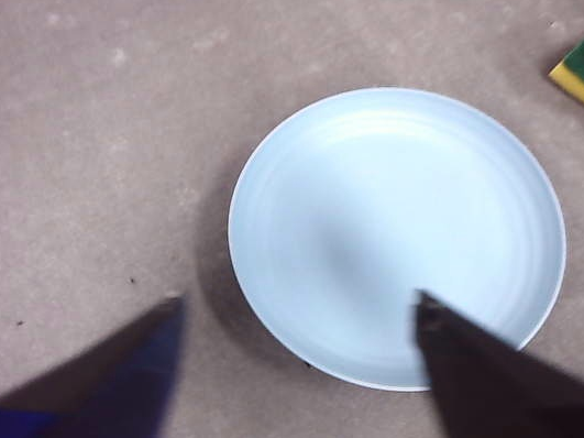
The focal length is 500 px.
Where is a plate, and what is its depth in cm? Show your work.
Location: (385, 194)
Opposite edges: (246, 299), (543, 170)
Span in the image = √((543 − 246)² + (299 − 170)²) = 324 px
Actual span ≈ 20.1 cm
Distance from the camera = focal length × actual span ÷ span in the image = 500 × 20.1 ÷ 324 = 31.0 cm
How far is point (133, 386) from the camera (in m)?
0.097
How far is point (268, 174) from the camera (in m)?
0.337
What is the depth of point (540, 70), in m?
0.380
